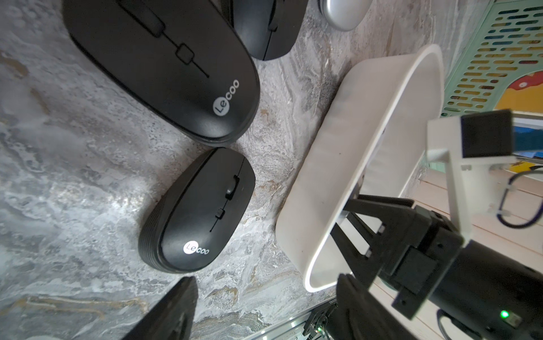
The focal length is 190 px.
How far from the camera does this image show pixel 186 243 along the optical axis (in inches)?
4.86

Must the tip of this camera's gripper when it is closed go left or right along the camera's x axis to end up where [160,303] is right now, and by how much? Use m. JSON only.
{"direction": "left", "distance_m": 0.041}

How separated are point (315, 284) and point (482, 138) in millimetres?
178

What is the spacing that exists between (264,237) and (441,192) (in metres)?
0.725

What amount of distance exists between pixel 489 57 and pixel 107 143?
61.5 centimetres

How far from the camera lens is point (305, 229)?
17.6 cm

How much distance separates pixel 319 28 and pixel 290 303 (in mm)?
382

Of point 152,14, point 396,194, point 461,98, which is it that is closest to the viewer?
point 152,14

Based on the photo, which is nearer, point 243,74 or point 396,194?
point 243,74

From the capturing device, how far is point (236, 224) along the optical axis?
154 mm

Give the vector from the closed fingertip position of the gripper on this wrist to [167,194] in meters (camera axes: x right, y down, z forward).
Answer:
(-0.065, -0.038, 0.029)

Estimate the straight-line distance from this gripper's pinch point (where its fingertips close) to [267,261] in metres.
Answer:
0.159

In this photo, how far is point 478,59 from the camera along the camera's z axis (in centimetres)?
37.9

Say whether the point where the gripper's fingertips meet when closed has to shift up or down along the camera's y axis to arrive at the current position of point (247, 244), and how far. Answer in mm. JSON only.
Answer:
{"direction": "down", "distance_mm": 21}

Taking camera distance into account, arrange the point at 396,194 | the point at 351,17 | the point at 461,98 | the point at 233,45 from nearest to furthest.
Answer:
the point at 233,45
the point at 351,17
the point at 396,194
the point at 461,98

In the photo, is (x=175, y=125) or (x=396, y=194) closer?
(x=175, y=125)

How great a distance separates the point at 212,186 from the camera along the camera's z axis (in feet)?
0.420

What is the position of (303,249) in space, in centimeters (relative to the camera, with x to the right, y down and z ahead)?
(3.3, 6.4, 17.3)

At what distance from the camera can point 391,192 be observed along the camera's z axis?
262 mm

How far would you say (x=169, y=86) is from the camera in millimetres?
89

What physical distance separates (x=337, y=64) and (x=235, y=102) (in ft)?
0.446

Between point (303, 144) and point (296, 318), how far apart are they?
0.367 m

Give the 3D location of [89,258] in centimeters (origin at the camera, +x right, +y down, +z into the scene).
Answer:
(-11.1, 4.9, 11.9)

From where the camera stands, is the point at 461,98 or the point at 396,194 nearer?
the point at 396,194

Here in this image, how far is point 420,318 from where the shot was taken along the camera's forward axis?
2.070ft

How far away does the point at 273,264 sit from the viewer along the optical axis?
0.256 metres

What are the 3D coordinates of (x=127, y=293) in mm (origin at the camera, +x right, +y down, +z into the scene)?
(-105, 85, 144)
